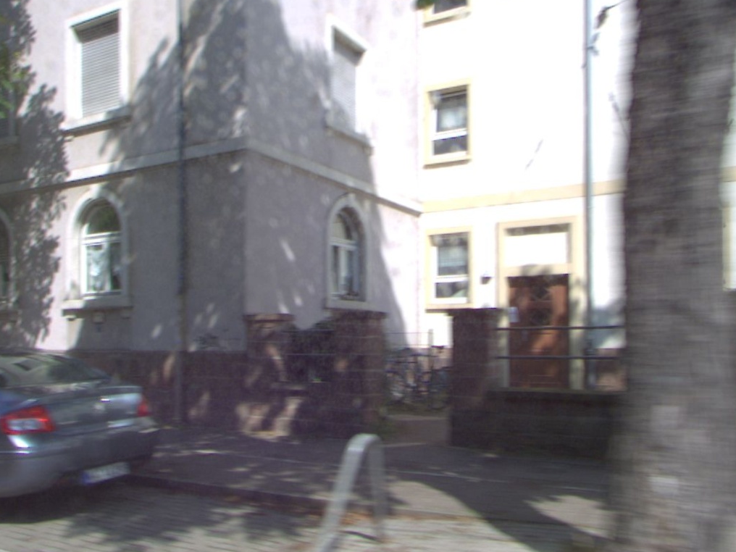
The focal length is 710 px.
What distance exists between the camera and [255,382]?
10142mm

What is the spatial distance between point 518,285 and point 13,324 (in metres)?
9.88

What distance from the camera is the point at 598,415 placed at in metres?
7.88

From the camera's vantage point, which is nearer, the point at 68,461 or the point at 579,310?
the point at 68,461

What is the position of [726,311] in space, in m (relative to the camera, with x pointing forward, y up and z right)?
(3.47, -0.17, 1.70)

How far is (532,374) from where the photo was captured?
14385mm

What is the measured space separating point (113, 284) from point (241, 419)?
3766 mm

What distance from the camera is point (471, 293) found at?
49.3 ft

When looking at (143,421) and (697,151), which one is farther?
(143,421)

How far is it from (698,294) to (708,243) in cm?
23

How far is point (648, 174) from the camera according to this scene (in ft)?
11.7

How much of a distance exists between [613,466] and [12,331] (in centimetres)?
1087

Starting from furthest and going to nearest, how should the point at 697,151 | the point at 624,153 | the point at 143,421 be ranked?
the point at 143,421
the point at 624,153
the point at 697,151

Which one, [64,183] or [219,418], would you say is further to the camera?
[64,183]

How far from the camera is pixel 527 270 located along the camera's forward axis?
47.4ft

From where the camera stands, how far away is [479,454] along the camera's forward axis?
324 inches

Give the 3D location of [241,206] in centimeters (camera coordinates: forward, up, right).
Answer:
(1049, 97, -187)

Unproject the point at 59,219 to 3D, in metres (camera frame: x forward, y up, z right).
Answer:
(12.54, 0.95, -5.52)

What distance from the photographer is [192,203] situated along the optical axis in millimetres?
10988

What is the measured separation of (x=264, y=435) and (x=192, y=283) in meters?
2.60

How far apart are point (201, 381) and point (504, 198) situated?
7.45m

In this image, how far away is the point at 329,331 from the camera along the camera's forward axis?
1024cm

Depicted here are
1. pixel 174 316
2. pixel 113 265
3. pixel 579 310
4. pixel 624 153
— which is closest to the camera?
pixel 624 153
